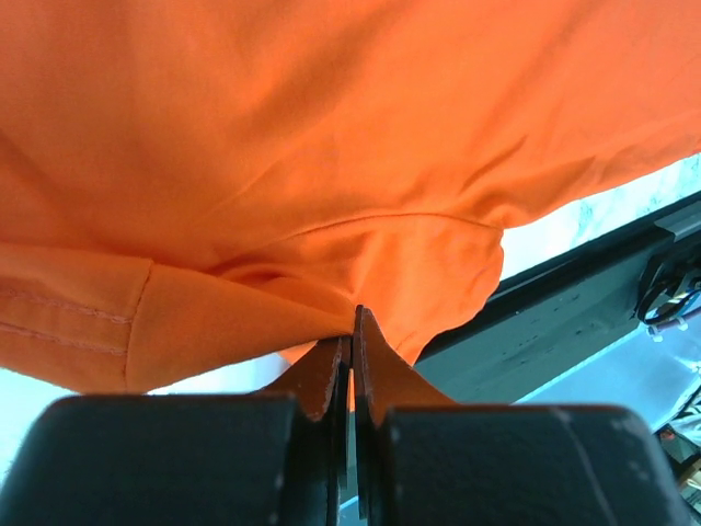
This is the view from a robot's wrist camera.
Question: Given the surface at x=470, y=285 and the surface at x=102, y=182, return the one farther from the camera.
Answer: The surface at x=470, y=285.

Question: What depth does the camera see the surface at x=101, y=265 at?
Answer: Approx. 12.7 centimeters.

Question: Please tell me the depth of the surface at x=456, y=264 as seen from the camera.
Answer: Approx. 19.9 centimeters.

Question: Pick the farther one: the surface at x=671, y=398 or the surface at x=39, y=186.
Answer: The surface at x=671, y=398.

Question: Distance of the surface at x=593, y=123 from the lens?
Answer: Approx. 21.2 centimeters.

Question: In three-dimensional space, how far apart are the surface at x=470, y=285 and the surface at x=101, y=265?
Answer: Approx. 15.4 centimeters.

